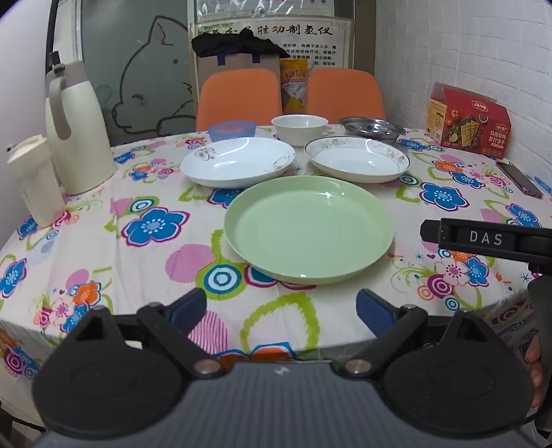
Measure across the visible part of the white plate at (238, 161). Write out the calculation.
Real size: about 17.1 cm
Edges: (181, 171), (294, 156)
Size in the image = sqrt((294 - 181)^2 + (171 - 156)^2) = 114 px
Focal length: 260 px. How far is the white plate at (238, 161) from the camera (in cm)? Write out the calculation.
Distance = focal length * real size / size in the image = 260 * 17.1 / 114 = 39.0 cm
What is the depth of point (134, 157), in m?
0.49
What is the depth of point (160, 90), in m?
1.29
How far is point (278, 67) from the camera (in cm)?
111.6
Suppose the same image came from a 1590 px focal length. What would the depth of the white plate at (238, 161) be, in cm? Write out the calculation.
Distance = focal length * real size / size in the image = 1590 * 17.1 / 114 = 238.5 cm
